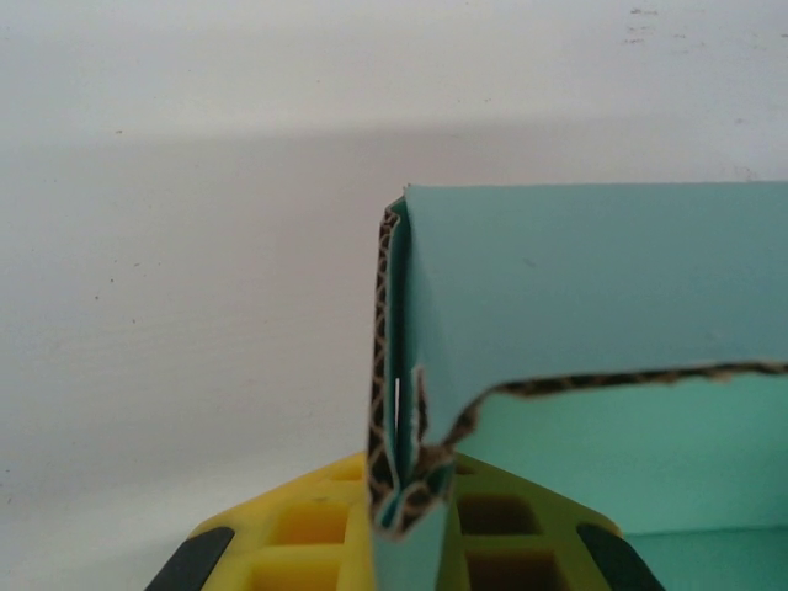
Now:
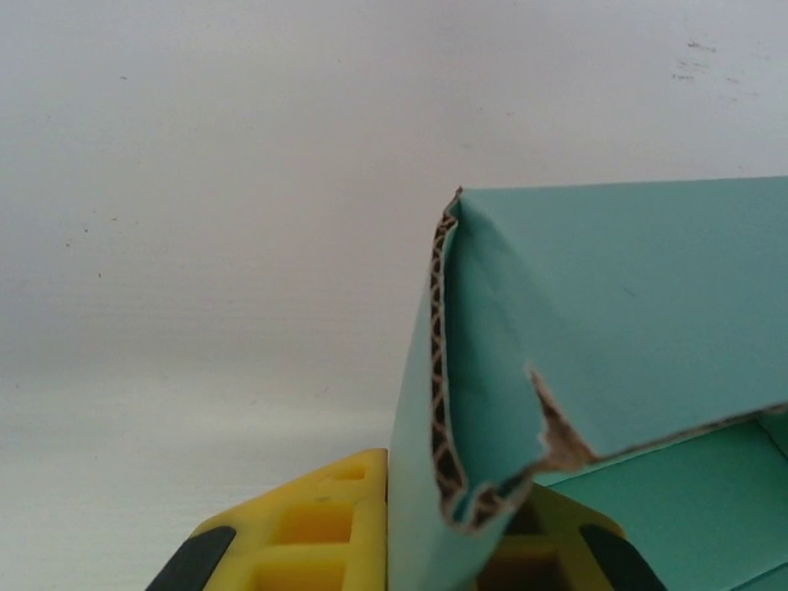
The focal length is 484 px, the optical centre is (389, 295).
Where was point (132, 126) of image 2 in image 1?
[136, 174]
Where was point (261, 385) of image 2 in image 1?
[314, 397]
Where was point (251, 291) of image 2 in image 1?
[284, 307]
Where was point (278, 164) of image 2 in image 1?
[284, 184]
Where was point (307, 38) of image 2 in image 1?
[284, 66]
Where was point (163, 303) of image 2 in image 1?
[201, 336]
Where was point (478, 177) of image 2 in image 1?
[473, 163]
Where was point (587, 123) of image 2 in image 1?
[560, 96]
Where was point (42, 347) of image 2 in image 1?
[90, 402]
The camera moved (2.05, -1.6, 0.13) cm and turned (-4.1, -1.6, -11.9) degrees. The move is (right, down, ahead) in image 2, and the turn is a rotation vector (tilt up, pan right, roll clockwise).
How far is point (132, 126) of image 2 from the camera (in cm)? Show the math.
In image 1: (136, 174)
Lens distortion: small
Without the rotation = (136, 174) rotated by (4.1, 1.6, 11.9) degrees = (181, 89)
Shift in x = 181 - 132 = 49 px
Pixels from centre = 181 - 389 = -208 px
Depth = (focal length · move right - pixels from centre · move ahead) / shift = (484 · 2.05 - (-208) · 0.13) / 49 = (992.2 - (-27.04)) / 49 = 1019.24 / 49 = 20.8 cm
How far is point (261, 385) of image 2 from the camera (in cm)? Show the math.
In image 1: (314, 397)
Lens distortion: small
Without the rotation = (314, 397) rotated by (4.1, 1.6, 11.9) degrees = (313, 345)
Shift in x = 313 - 261 = 52 px
Pixels from centre = 313 - 389 = -76 px
Depth = (focal length · move right - pixels from centre · move ahead) / shift = (484 · 2.05 - (-76) · 0.13) / 52 = (992.2 - (-9.88)) / 52 = 1002.08 / 52 = 19.3 cm
